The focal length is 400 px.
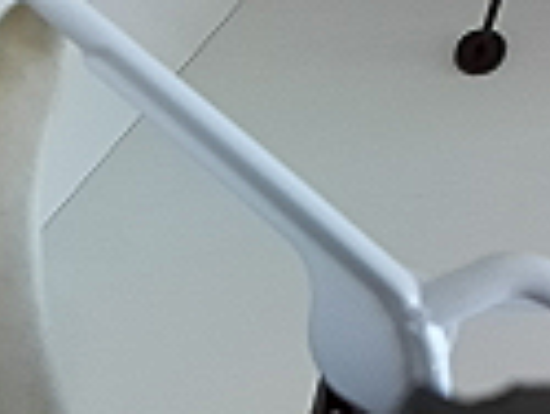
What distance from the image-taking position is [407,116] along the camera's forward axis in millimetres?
343

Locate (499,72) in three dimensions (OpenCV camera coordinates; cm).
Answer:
(18.5, -11.1, 32.2)

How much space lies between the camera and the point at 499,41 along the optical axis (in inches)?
12.79

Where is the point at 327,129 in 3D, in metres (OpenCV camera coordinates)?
(0.049, -0.071, 0.363)

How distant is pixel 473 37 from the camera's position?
33.1 centimetres

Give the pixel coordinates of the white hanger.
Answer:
(363, 319)

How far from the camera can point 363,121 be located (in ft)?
1.16

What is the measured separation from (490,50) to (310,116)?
160 mm

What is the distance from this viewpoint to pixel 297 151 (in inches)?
14.61

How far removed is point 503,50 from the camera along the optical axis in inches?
12.72

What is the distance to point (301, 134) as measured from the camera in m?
0.37

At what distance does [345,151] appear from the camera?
35.6cm
